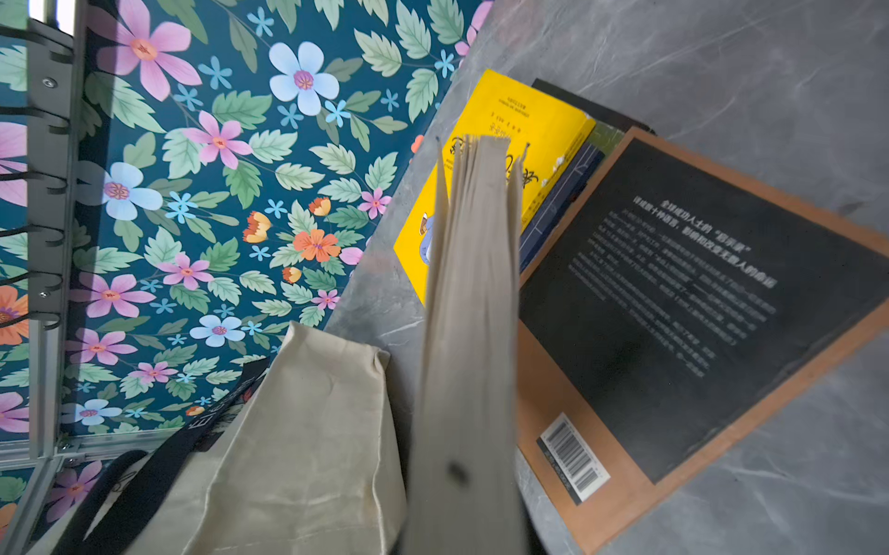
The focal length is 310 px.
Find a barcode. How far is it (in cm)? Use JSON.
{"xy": [579, 463], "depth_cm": 19.0}
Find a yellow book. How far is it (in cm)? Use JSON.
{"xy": [507, 108], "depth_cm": 26.7}
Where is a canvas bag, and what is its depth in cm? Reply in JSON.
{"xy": [294, 486], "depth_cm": 28.0}
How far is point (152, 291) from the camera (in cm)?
52.6
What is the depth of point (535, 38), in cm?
34.9
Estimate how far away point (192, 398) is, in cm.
71.5
